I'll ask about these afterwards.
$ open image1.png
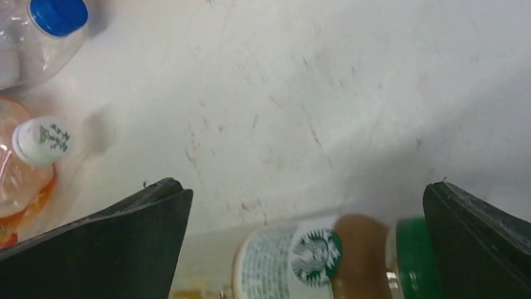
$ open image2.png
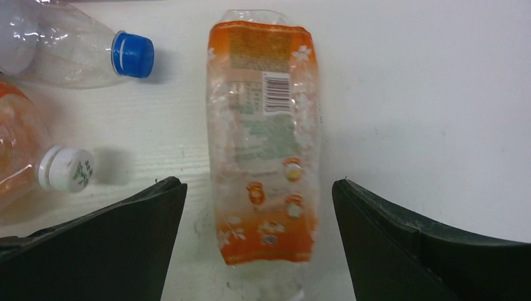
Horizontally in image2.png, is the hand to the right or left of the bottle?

right

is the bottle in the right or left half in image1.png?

left

